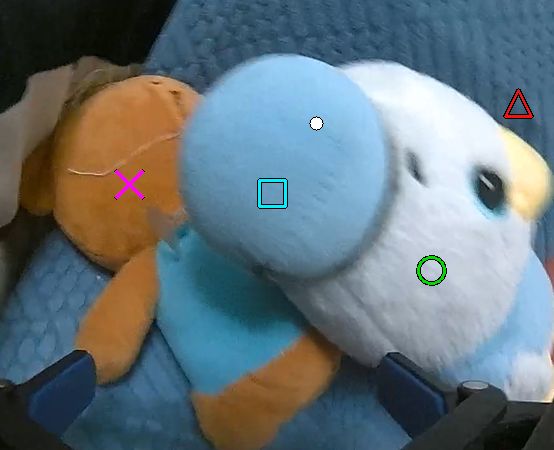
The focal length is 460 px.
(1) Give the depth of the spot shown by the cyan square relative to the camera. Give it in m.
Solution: 0.145
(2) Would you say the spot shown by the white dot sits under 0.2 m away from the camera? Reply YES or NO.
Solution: YES.
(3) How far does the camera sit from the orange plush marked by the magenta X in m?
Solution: 0.215
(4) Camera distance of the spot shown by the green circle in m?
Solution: 0.163
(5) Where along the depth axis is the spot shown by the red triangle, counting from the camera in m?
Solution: 0.284
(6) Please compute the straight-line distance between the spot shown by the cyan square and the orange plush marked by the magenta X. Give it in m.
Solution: 0.099
